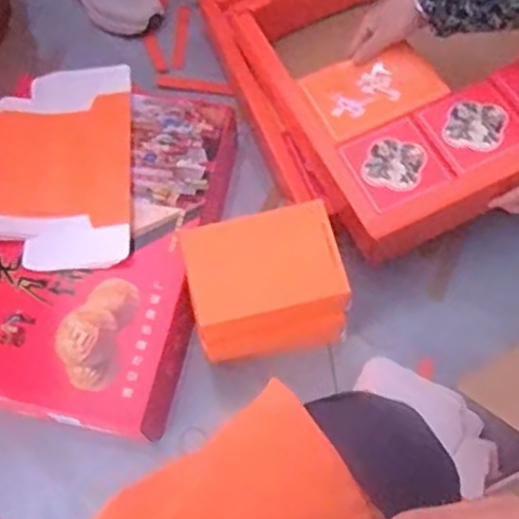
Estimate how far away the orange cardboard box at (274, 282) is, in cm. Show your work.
Edges: (190, 300), (345, 268)
Actual size ≈ 18.8 cm
Size in the image = √((345 - 190)² + (300 - 268)²) = 158 px
Focal length ≈ 690 px
Distance from the camera = focal length · actual size / size in the image = 690 · 18.8 / 158 = 82.1 cm
